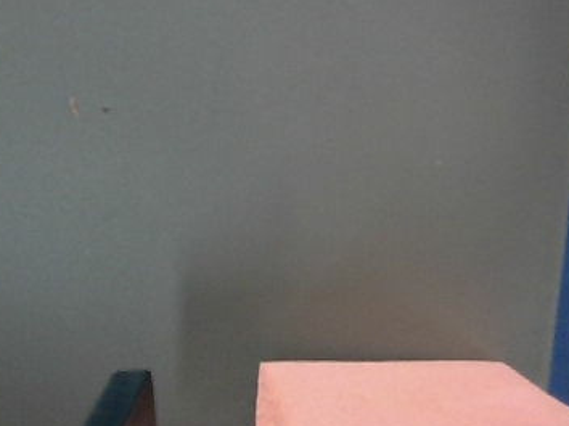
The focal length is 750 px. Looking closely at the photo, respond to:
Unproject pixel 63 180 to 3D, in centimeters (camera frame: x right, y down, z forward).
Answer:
(-5.5, -0.8, 19.0)

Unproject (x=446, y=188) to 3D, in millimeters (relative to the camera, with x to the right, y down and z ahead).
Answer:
(42, -6, 192)

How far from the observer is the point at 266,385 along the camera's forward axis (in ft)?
0.58

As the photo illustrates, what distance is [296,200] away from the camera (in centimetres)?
19.1

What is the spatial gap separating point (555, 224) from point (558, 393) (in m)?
0.04

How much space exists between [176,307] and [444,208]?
0.241ft

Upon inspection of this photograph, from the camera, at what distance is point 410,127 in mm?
191

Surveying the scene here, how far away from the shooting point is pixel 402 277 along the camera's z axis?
0.19 meters

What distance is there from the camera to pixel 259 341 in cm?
19.2

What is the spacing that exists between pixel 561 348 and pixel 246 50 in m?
0.11

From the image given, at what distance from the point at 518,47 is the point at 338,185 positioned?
2.32 inches

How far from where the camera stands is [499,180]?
0.19 m

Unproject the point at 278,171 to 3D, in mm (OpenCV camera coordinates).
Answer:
(-1, -11, 191)

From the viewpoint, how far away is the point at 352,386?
0.17 metres

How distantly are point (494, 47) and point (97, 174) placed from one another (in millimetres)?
107

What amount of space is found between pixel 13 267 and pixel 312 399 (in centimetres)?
8.4

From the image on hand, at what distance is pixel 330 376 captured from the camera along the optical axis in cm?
17.6

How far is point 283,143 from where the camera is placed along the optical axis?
0.625ft
